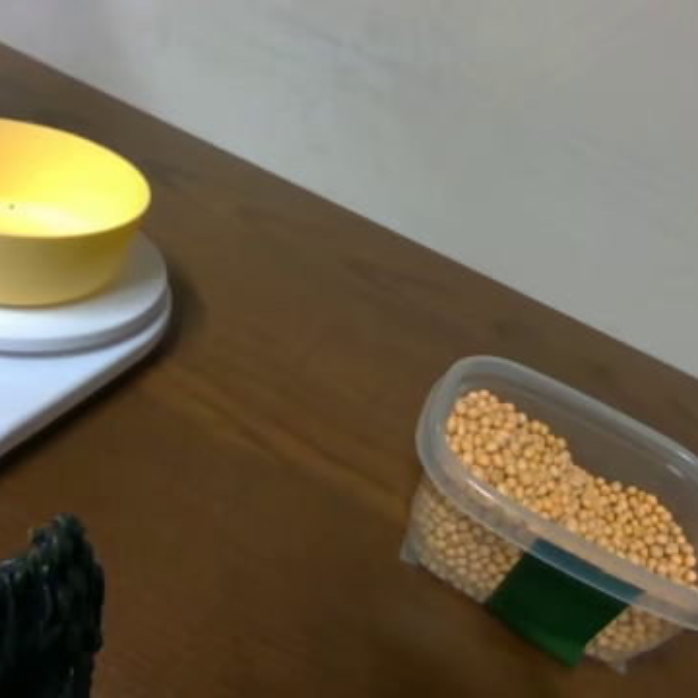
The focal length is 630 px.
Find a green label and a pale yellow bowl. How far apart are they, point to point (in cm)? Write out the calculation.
Green label: pixel (557, 609), depth ≈ 26.5 cm
Pale yellow bowl: pixel (8, 202), depth ≈ 33.8 cm
Difference in the image plane ≈ 33.6 cm
Depth difference = 33.8 − 26.5 = 7.3 cm
Distance = √(difference in the image plane² + depth difference²) = √(33.6² + 7.3²) = 34.4 cm
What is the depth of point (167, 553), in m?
0.261
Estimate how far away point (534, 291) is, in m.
0.608
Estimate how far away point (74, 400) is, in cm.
29.2
